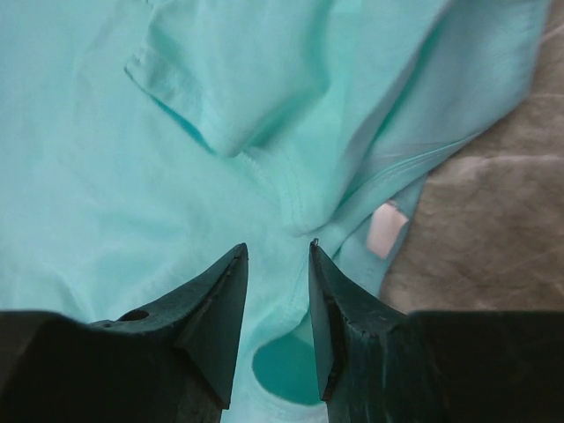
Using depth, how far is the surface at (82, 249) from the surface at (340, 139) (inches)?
About 9.0 inches apart.
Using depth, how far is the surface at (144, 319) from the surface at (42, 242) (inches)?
About 11.0 inches apart.
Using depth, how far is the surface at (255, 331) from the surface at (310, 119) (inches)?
About 6.0 inches apart.
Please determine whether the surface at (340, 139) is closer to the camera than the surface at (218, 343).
No.
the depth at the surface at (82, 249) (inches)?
Maybe 10.9 inches.
